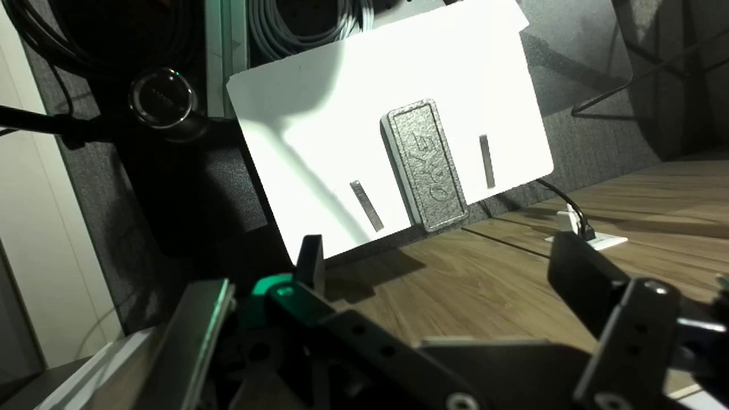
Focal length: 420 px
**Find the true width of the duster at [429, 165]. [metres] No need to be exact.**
0.06m.

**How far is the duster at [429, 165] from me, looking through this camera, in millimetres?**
428mm.

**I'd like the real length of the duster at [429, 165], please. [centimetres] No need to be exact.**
13cm.

